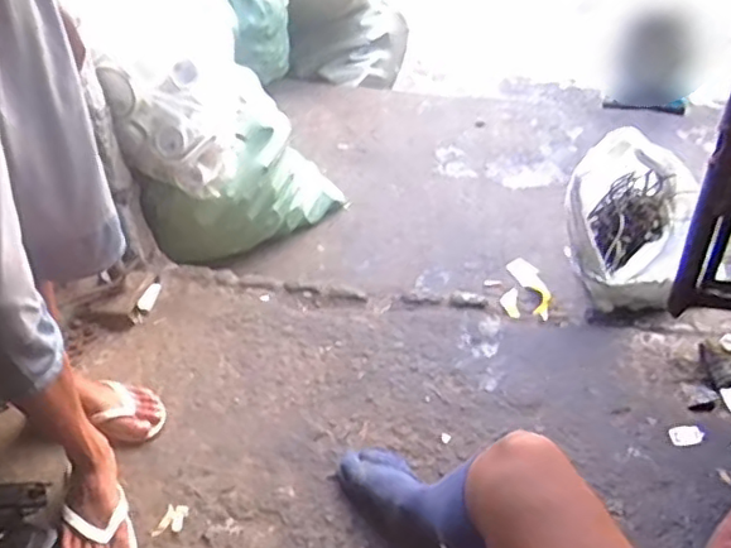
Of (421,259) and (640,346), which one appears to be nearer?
(640,346)

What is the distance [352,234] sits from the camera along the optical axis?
205.1cm

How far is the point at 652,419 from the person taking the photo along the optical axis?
4.135 feet

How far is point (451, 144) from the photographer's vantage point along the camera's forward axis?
240.6cm

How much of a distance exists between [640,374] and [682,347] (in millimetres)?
120

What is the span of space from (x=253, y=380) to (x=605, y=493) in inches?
26.16

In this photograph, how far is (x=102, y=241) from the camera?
1.119 metres

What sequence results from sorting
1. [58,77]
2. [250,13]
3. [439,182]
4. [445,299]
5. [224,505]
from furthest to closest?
[250,13] > [439,182] > [445,299] > [224,505] > [58,77]

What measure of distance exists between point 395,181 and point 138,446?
4.162 ft

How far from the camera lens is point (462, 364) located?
1398 millimetres

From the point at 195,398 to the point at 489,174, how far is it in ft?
4.240

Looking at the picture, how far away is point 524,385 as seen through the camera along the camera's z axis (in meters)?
1.340

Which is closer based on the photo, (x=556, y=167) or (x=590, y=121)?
(x=556, y=167)

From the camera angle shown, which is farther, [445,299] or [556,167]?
[556,167]

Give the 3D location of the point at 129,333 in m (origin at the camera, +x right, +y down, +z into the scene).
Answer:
(-0.495, 0.126, 1.498)

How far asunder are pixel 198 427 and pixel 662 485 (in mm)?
801

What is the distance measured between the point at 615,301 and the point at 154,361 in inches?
37.76

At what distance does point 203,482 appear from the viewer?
1207mm

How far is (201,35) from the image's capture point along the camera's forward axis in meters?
1.653

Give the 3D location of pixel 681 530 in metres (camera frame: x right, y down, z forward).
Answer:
(0.484, 0.394, 1.092)

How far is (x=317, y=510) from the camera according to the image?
1.164 metres

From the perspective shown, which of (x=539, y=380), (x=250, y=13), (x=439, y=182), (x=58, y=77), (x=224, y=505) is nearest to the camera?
(x=58, y=77)

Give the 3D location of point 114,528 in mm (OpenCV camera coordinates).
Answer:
(-385, 390, 1097)
